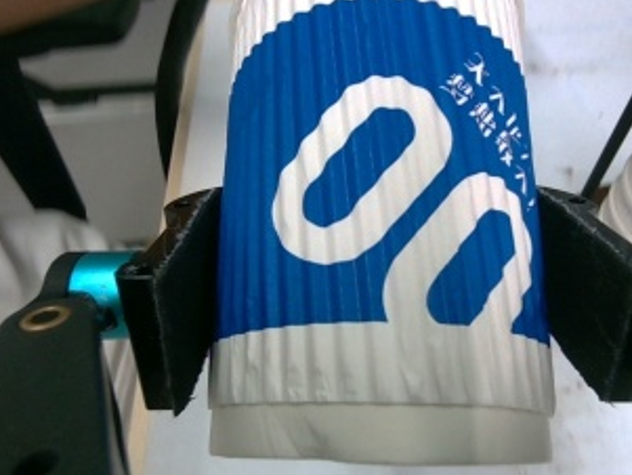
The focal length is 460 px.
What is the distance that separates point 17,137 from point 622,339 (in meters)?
0.530

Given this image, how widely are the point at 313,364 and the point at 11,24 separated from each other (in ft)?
1.330

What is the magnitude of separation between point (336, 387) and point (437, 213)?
0.032 m

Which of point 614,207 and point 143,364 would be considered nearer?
point 143,364

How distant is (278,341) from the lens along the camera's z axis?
7.1 centimetres

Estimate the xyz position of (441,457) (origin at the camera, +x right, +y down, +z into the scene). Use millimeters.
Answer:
(18, 31, 63)

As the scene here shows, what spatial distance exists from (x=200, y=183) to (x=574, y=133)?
26.5cm

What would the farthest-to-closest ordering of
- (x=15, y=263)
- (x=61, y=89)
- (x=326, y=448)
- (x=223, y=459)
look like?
(x=61, y=89) > (x=15, y=263) > (x=223, y=459) > (x=326, y=448)

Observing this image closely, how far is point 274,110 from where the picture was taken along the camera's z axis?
0.083m

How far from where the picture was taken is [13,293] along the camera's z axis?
0.302m

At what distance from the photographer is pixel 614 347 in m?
0.075

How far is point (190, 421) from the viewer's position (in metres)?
0.218

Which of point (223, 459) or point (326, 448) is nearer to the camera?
point (326, 448)

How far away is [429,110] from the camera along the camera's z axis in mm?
79

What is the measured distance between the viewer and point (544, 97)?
0.342m

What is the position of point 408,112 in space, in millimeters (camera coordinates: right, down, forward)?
(16, -22, 79)

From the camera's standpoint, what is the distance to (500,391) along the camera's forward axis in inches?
2.63

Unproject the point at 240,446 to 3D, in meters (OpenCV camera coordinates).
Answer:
(-0.012, 0.033, 0.073)

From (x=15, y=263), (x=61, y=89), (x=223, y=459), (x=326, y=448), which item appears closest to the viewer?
(x=326, y=448)

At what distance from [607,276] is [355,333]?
0.045 meters

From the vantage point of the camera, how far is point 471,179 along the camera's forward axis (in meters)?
0.076

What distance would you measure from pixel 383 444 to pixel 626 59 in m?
0.432

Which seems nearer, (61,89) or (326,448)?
(326,448)
